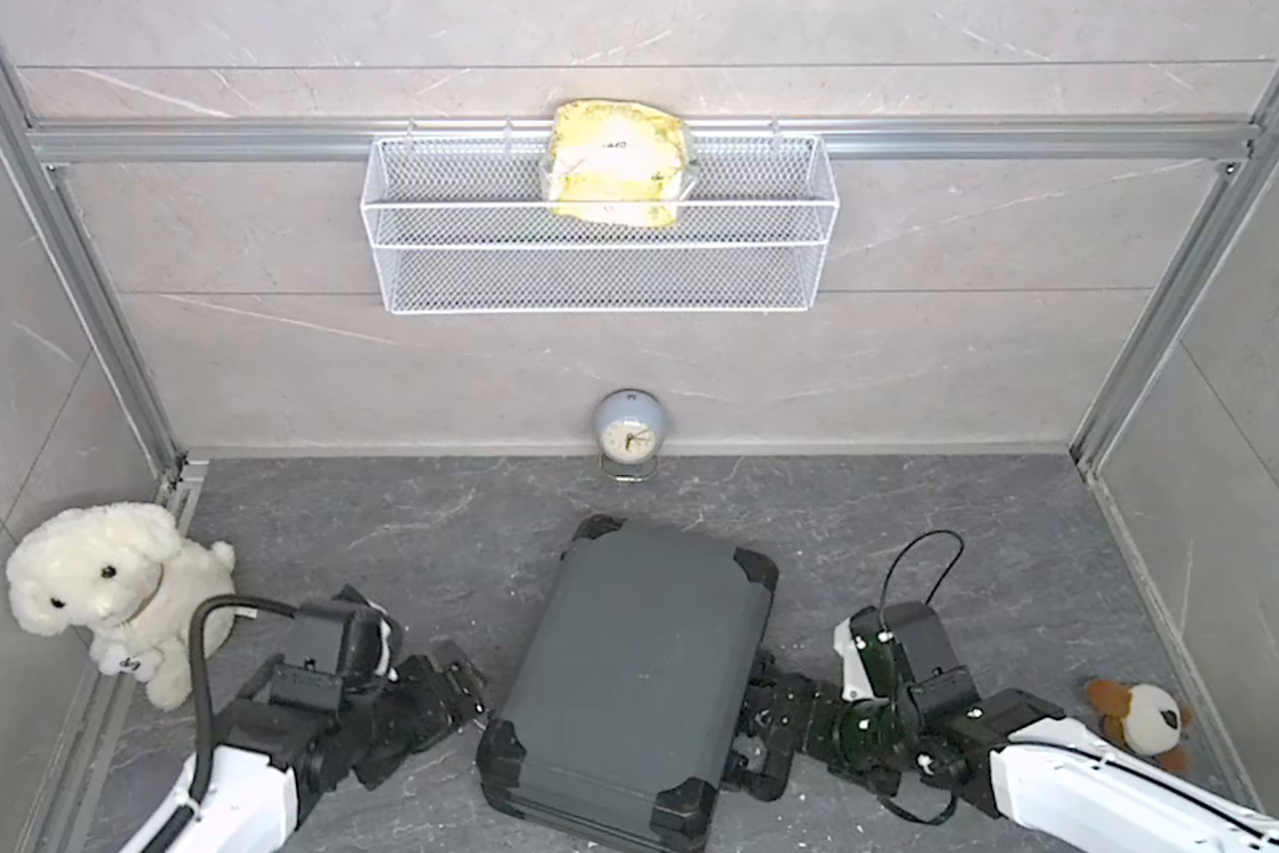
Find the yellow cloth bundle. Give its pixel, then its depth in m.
(613, 159), 0.871 m
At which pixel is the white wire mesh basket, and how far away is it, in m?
(447, 222), 0.918 m
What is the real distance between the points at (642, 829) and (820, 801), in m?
0.20
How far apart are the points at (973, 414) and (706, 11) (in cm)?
62.4
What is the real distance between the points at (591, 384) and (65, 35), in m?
0.63
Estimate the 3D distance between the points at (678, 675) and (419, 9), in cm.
64.6
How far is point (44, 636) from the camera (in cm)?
90.5
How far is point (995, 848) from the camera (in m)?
0.91
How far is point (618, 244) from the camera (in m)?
0.90
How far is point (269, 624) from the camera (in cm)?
107.8
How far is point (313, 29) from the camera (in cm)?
86.6
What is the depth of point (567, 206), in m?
0.90
